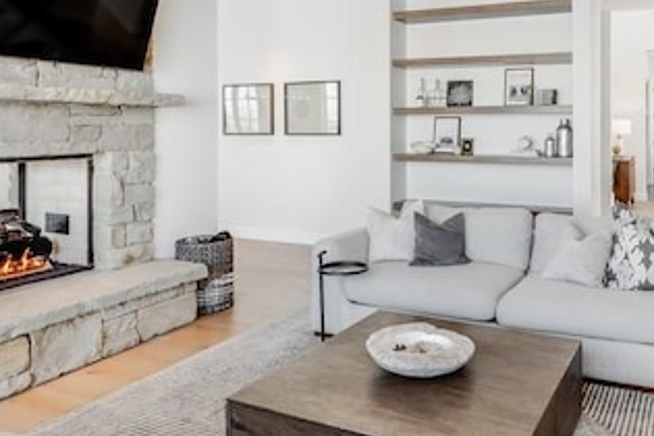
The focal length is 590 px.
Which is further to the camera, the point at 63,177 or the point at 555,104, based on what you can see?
the point at 555,104

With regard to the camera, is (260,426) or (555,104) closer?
(260,426)

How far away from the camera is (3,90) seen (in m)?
3.48

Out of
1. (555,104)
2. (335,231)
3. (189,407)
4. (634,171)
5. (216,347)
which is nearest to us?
(189,407)

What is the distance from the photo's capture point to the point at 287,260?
603 cm

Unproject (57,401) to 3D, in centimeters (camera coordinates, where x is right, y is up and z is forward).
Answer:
(-123, -85, 332)

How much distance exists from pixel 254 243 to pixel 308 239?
59 centimetres

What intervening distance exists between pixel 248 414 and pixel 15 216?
272cm

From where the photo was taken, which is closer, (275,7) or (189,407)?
(189,407)

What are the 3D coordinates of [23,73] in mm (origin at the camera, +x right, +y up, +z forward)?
(-1655, 848, 3707)

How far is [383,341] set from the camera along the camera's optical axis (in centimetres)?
247

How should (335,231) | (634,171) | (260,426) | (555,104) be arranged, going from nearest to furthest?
(260,426) < (555,104) < (335,231) < (634,171)

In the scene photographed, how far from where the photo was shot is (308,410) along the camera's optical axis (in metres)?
2.11

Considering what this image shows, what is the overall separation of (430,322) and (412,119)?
148 inches

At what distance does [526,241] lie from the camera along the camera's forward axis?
11.8 ft

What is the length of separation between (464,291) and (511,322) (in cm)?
32

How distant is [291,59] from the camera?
264 inches

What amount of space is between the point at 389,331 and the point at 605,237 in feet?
4.91

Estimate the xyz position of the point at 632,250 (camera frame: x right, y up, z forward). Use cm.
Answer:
(166, -19, 296)

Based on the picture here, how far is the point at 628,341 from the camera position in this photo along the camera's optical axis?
8.93ft

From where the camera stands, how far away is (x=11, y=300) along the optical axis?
146 inches

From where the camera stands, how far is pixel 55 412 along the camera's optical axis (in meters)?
3.21

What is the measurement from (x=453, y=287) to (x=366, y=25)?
11.9ft
